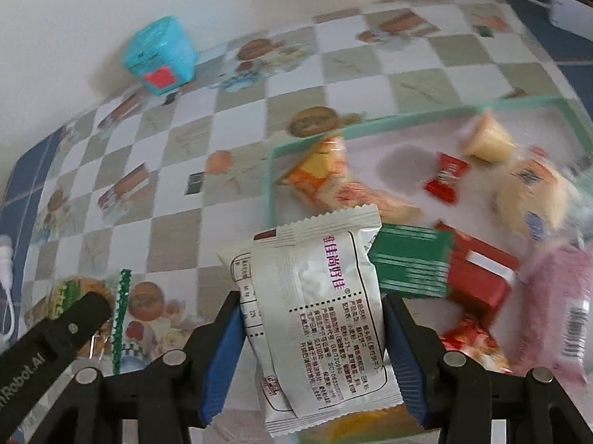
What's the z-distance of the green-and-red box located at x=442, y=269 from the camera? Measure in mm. around 170 mm
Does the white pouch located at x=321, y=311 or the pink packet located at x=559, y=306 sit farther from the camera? the pink packet
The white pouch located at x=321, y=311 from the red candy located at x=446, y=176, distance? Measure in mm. around 172 mm
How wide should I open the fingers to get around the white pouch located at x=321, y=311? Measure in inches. around 1.9 in
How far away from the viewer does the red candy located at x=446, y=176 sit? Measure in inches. around 8.9 in
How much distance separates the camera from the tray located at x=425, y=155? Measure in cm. around 25.2 cm
